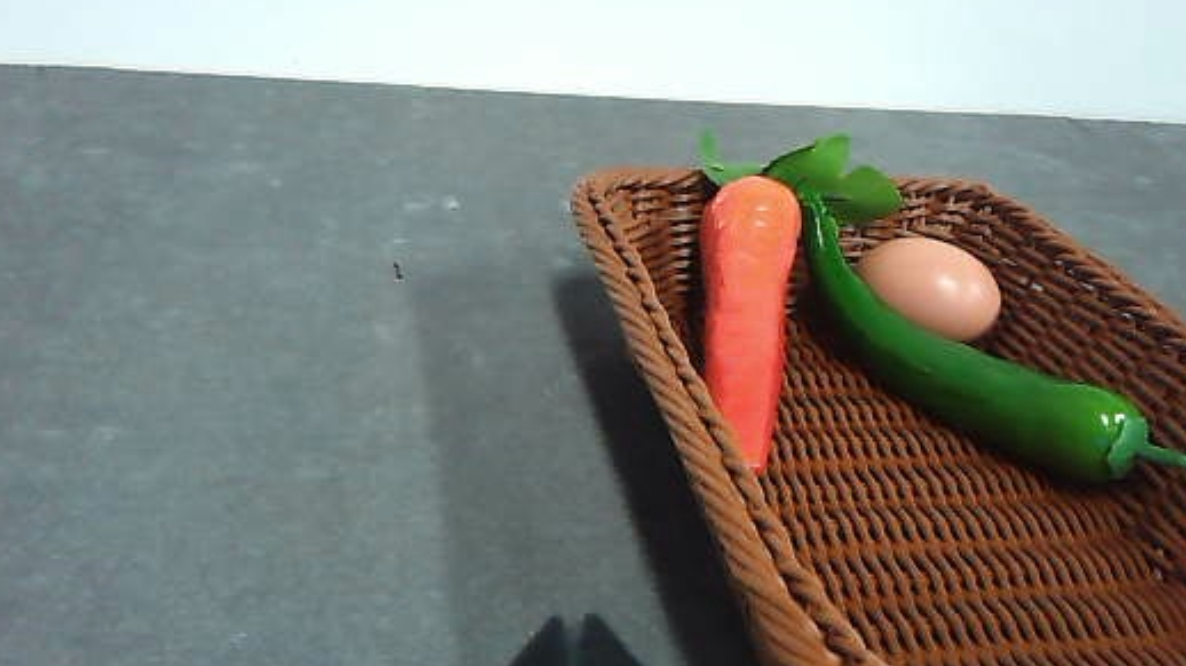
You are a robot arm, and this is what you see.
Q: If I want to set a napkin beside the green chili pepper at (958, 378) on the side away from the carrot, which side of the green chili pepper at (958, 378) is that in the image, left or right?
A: right
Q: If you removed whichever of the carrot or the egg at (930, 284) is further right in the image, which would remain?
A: the carrot
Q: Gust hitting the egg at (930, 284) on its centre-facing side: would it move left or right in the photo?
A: right
